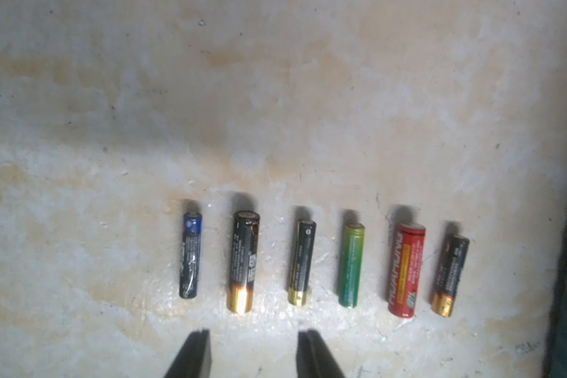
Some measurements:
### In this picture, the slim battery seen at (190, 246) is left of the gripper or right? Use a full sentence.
To bring the tool in line with the slim battery seen at (190, 246), nudge it left.

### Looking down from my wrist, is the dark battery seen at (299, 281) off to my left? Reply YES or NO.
NO

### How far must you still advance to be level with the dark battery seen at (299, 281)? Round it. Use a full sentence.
Measured along the approach axis, the fingertips are short of the dark battery seen at (299, 281) by 6 centimetres.

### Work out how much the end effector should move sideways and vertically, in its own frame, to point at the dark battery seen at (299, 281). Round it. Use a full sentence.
In the gripper frame, pointing the fingers straight at the dark battery seen at (299, 281) calls for a shift of 2 centimetres right and 4 centimetres down.

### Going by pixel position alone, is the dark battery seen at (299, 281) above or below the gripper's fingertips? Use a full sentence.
In the picture, the dark battery seen at (299, 281) is above the gripper's fingertips.

